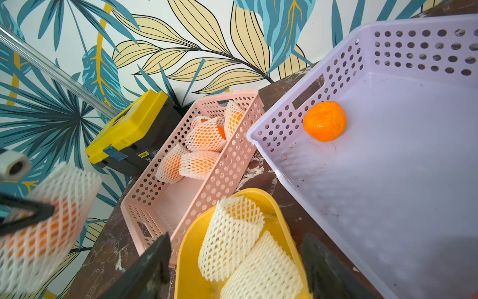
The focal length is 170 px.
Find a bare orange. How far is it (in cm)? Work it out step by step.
Position in the image: (326, 117)
Endpoints: (311, 107), (339, 134)
Span in pixels = sqrt((339 - 311)^2 + (134 - 107)^2) = 39 px
Real span ≈ 5.9 cm
Distance from the camera = focal length * real span / span in pixels = 170 * 5.9 / 39 = 25.7 cm
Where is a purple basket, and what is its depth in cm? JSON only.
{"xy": [386, 186], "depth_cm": 20.4}
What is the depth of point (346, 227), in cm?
20.4
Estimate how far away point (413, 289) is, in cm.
15.2
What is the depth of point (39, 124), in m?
0.570
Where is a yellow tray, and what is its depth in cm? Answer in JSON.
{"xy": [193, 287], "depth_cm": 23.8}
